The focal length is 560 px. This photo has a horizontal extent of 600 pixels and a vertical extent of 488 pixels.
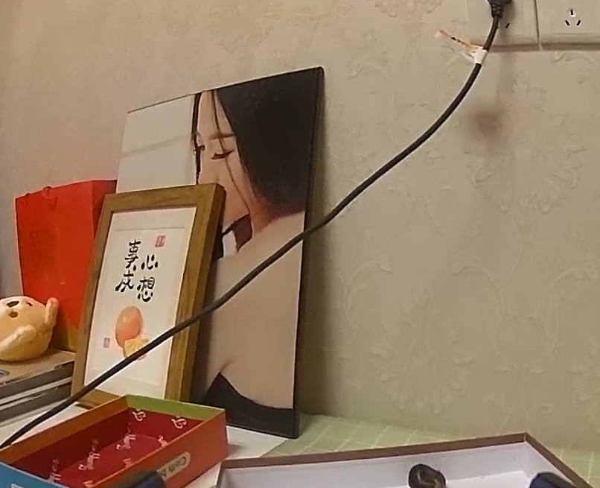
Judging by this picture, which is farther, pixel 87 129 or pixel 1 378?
pixel 87 129

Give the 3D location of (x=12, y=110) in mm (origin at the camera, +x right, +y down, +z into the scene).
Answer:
(-693, -347, 1189)

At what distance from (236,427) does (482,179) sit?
460 millimetres

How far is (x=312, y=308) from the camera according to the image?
0.778m

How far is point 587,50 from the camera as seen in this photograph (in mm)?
569

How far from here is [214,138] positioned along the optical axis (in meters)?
0.820

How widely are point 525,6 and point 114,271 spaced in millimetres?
704

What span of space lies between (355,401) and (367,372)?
4.7 centimetres

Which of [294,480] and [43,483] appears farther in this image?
[294,480]

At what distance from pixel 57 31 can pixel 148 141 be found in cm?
45.8

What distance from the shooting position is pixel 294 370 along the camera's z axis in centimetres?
69.0

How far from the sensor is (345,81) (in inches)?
28.97

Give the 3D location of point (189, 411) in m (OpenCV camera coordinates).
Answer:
(-0.141, 0.204, 0.659)

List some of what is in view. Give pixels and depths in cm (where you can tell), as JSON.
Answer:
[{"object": "black cable", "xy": [370, 180]}, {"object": "dark round fruit", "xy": [427, 480], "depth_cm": 49.5}]

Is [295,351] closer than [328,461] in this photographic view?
No

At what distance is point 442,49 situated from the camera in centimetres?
66.4

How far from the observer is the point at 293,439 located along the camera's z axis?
67.8cm

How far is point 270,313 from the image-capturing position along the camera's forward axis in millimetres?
721
